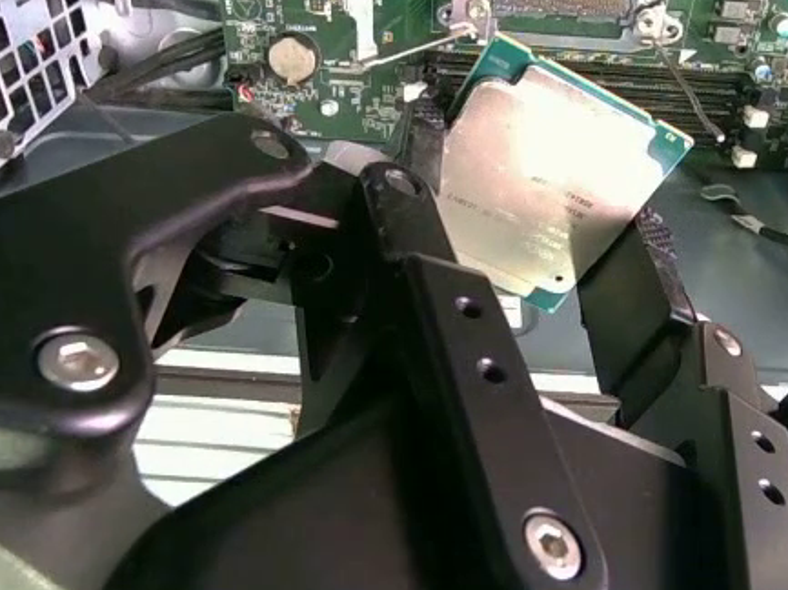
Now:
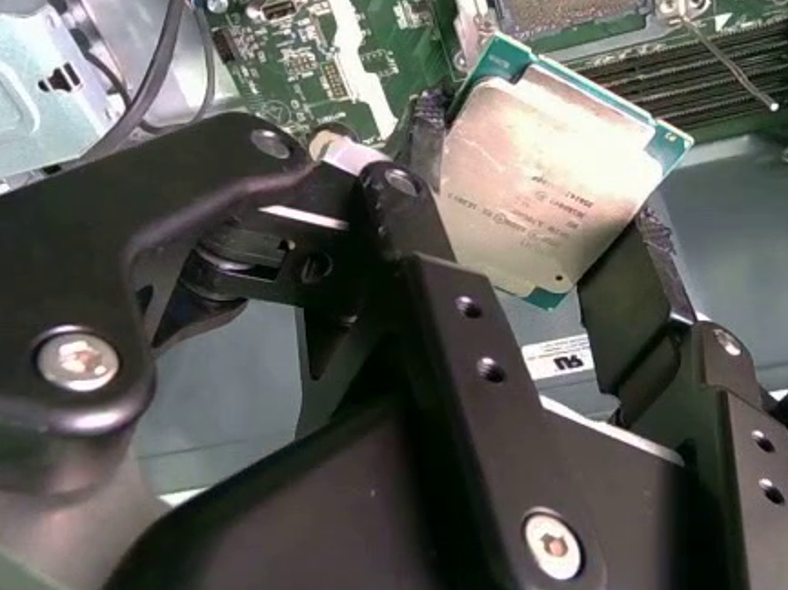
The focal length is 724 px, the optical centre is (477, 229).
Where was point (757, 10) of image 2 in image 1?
[719, 55]
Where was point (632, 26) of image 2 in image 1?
[609, 33]
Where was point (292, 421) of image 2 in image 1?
hidden
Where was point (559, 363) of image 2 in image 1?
hidden
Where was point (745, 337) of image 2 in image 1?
hidden
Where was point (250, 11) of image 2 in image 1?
out of view
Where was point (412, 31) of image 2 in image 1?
out of view
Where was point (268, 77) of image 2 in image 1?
out of view
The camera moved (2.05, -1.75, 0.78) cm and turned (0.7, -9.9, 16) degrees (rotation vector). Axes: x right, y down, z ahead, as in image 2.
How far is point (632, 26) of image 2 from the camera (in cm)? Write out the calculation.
In image 1: (609, 33)
Lens distortion: small
With the camera's turn undone = (609, 33) rotated by (-0.7, 9.9, -16) degrees = (680, -13)
Parallax in x = 680 - 632 = 48 px
Pixels from centre = 680 - 477 = 203 px
Depth = (focal length * move right - pixels from centre * move ahead) / parallax = (724 * 2.05 - 203 * 0.78) / 48 = (1484.2 - 158.34) / 48 = 1325.86 / 48 = 27.6 cm
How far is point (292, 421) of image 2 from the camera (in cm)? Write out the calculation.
In image 1: hidden, so can't triangulate
Estimated depth ~ 24.8 cm
